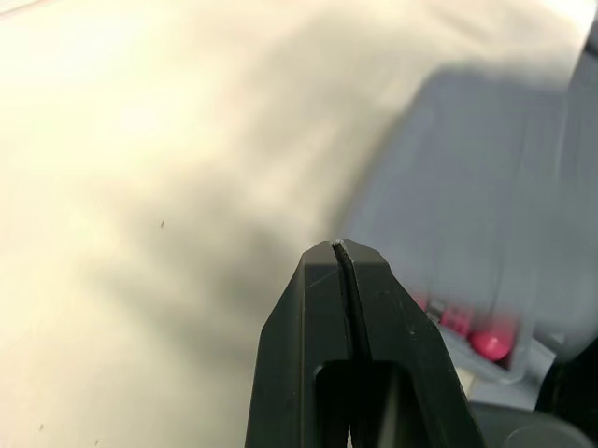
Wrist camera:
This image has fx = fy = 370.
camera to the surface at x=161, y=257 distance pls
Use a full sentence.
Looking through the camera, the surface at x=161, y=257 is about 18.3 cm away.
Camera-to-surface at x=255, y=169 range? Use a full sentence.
From the look of it, the surface at x=255, y=169 is 22.1 cm from the camera.
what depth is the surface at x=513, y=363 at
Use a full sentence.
The camera is separated from the surface at x=513, y=363 by 19.0 cm.
